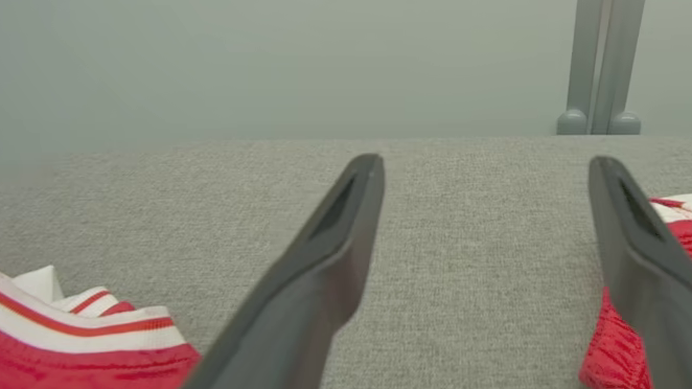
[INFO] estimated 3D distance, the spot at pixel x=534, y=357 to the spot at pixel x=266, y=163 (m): 0.22
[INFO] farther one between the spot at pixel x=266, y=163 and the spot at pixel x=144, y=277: spot at pixel x=266, y=163
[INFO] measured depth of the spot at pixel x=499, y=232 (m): 0.25
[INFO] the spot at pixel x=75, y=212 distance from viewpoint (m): 0.33
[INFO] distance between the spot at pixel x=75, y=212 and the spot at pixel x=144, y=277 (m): 0.09
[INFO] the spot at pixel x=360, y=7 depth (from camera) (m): 0.60
